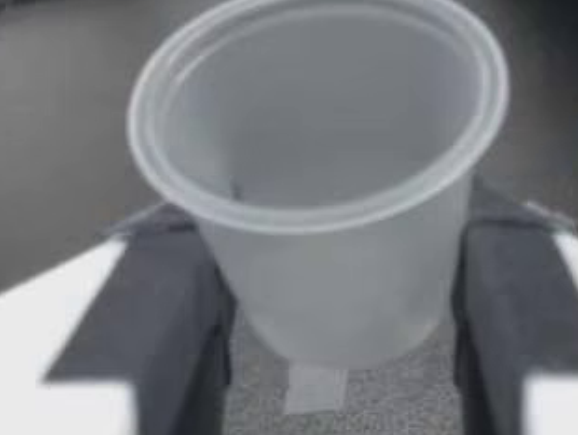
ok so the surface at (79, 363) and the surface at (53, 148), which one is further away from the camera in this shot
Answer: the surface at (53, 148)
I'm trying to tell which is farther from the camera, the surface at (575, 103) or the surface at (53, 96).
Answer: the surface at (53, 96)
The surface at (10, 273) or the surface at (32, 30), farther from camera?
Answer: the surface at (32, 30)
